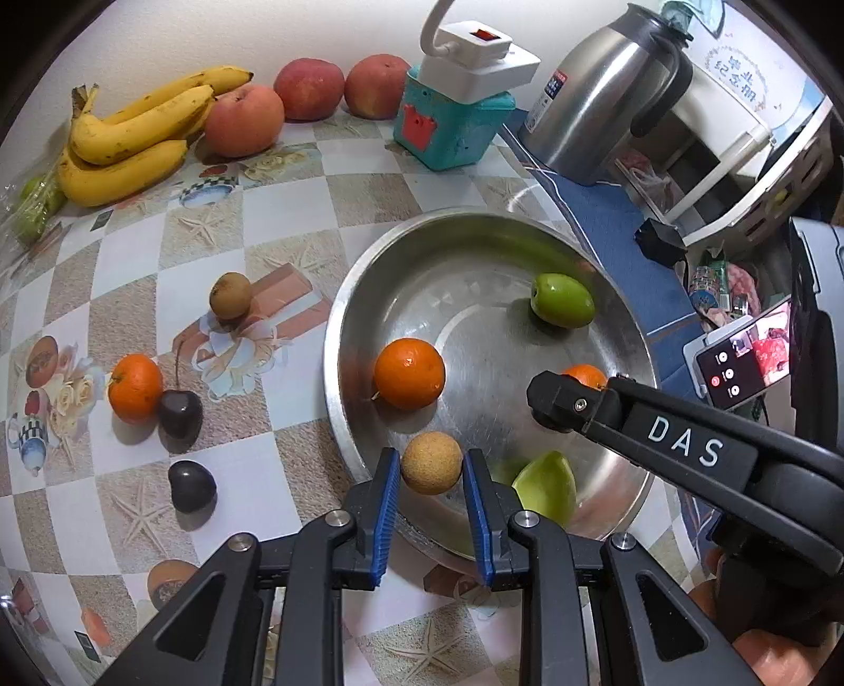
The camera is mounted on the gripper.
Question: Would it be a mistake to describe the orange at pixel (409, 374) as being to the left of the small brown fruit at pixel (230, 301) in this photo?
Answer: yes

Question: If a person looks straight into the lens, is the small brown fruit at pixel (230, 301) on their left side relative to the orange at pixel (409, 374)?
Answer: no

